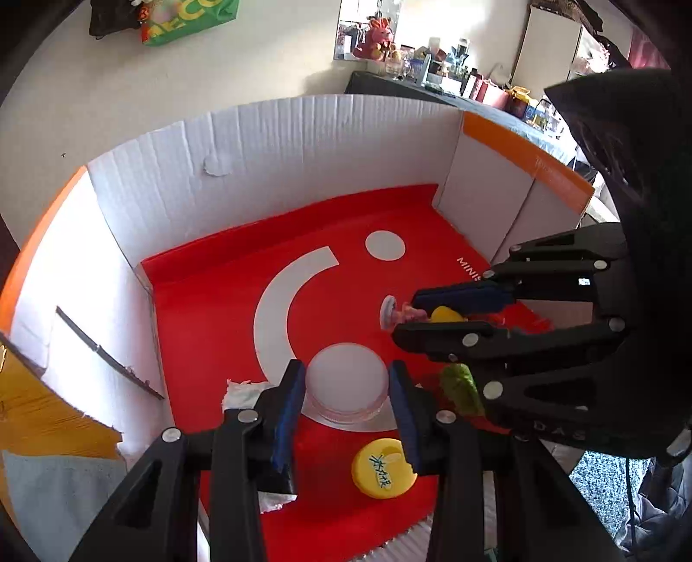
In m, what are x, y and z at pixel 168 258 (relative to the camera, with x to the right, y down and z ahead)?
(-0.120, -0.028, 0.148)

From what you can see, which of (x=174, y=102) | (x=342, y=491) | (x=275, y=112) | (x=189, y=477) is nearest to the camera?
(x=189, y=477)

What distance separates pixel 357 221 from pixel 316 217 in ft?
0.122

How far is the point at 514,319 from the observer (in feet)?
0.570

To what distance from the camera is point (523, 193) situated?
0.158 meters

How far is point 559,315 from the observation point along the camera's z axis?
0.528ft

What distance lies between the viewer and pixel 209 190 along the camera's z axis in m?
0.137

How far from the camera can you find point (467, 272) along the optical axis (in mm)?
200

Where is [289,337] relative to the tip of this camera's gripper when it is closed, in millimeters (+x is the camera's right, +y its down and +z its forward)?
(-34, -13, 22)

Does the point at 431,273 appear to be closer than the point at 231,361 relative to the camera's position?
No

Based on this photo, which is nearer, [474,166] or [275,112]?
[275,112]

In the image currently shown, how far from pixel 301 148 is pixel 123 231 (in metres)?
0.126

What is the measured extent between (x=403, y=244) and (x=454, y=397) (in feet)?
0.422

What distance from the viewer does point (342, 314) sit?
0.167 m

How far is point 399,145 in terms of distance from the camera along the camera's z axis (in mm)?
179

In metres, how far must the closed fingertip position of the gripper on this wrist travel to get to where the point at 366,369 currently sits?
0.014

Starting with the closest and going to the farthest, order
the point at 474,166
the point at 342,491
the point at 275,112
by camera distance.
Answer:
1. the point at 342,491
2. the point at 275,112
3. the point at 474,166

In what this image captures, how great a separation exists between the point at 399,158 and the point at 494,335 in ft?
0.520

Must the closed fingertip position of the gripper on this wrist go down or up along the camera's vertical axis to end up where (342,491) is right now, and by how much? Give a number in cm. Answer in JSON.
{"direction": "down", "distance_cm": 5.7}

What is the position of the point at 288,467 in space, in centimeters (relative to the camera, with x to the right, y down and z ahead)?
(-2.4, 6.9, 9.1)

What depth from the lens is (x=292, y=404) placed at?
9.0 centimetres

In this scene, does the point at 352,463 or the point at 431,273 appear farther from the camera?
the point at 431,273

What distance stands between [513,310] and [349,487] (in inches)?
6.71

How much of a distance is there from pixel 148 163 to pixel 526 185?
0.250 metres

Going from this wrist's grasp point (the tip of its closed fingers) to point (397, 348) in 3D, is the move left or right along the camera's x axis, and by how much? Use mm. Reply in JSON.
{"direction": "right", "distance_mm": 30}

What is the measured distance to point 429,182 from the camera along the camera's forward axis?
0.221 m

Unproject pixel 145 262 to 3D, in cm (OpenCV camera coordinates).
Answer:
(-13.5, -2.5, 13.8)
